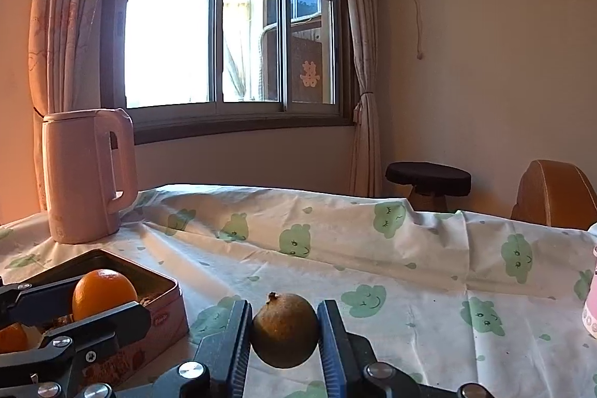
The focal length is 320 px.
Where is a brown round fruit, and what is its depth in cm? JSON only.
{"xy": [284, 326], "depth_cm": 10.4}
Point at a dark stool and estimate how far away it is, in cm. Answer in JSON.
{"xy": [434, 181], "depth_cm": 178.2}
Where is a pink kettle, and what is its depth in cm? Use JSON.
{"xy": [77, 158], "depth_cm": 41.4}
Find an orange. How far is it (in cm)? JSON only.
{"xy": [103, 289], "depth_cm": 12.9}
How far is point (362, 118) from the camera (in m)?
2.20
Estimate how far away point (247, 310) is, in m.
0.11
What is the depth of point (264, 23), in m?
1.63
